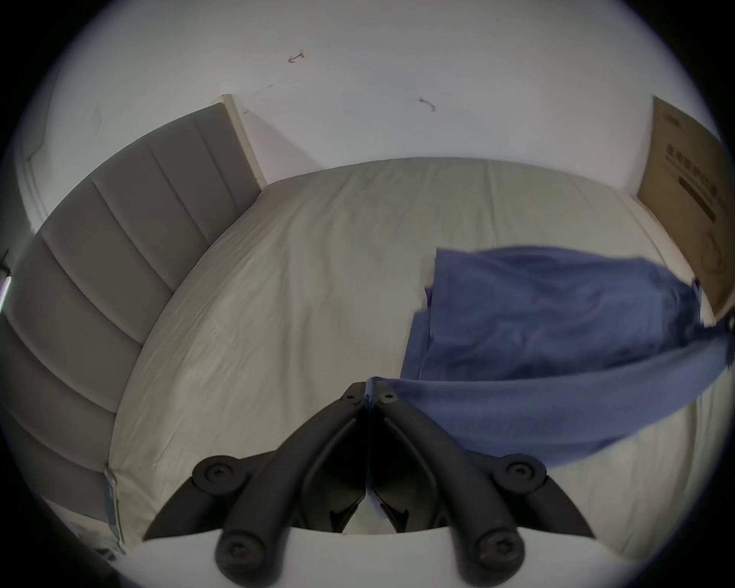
1. Quick one: depth of the point at 287,384, in m?
0.194 m.
2. What is the distance between the camera and the point at 268,282, in m?
0.300 m.
3. Measure the straight-line distance from the point at 268,282 to the point at 198,373. Give it in m.
0.165 m.
